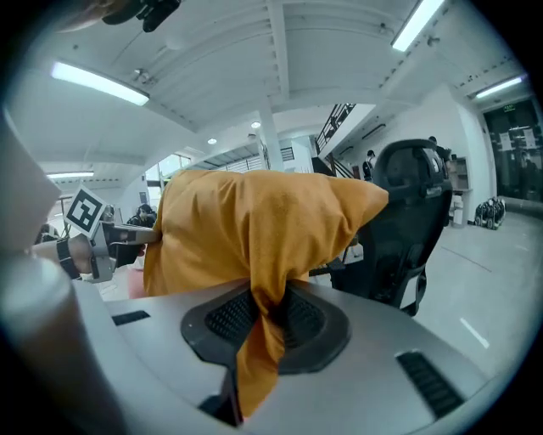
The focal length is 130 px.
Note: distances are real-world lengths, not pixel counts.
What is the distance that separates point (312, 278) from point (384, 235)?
1.37 metres

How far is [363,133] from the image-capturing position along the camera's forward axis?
11.662 ft

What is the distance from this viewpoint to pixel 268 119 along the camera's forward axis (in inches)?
76.71

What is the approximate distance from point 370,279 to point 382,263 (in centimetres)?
9.7

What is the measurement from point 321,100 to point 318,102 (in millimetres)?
63

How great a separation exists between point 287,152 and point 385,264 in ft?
27.25

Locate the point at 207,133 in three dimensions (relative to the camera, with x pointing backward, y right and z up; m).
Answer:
(-2.295, -1.351, 1.718)

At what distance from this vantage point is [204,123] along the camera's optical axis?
85.64 inches

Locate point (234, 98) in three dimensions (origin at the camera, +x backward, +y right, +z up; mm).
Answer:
(-1765, -649, 2071)

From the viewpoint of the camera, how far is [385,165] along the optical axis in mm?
322

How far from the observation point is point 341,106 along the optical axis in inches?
138.19

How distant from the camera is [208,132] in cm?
224.4

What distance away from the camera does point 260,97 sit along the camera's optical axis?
1.88 meters

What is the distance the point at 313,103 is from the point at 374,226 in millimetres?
2704

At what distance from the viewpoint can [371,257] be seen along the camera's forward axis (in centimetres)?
38.7

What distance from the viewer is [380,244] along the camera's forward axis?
0.35 m

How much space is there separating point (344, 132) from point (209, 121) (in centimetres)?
409.6

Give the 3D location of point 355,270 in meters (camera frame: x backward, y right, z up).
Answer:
(-0.738, 0.567, -0.378)
